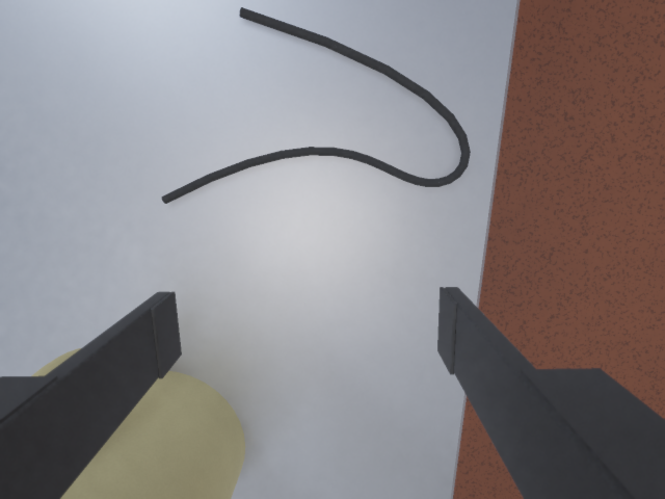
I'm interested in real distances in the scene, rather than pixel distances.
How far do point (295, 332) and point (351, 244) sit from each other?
0.186 ft

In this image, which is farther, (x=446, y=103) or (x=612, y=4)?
(x=612, y=4)

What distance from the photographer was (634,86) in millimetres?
972

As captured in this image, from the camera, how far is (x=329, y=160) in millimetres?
202

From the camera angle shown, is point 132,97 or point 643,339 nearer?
point 132,97

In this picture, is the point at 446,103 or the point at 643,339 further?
the point at 643,339

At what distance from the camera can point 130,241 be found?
214mm

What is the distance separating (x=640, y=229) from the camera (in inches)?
40.79

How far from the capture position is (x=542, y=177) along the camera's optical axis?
3.350 ft

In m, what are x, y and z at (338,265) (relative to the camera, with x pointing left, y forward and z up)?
(-0.003, 0.212, -0.008)

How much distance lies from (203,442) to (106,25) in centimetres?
20.3

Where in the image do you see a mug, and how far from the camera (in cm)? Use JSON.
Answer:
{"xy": [166, 446], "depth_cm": 17.7}

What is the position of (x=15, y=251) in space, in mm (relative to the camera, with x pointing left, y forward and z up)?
(169, 217, -1)

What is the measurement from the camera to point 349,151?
0.20 meters

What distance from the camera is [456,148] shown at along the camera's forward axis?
19.8cm

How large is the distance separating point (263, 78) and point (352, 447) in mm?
203

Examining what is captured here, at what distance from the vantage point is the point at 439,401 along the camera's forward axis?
0.737ft

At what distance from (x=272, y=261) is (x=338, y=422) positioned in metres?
0.10
